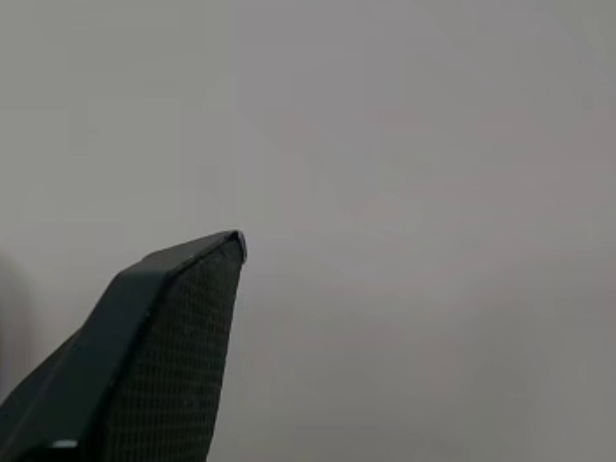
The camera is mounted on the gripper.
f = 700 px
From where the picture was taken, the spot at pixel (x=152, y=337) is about 0.073 metres away.
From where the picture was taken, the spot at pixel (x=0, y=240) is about 0.279 metres away.
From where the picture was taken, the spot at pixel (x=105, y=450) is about 0.064 metres away.
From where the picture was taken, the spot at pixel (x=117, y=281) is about 0.080 metres away.
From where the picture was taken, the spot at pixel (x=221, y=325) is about 0.099 metres away.
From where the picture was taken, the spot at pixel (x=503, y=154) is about 0.282 metres away.
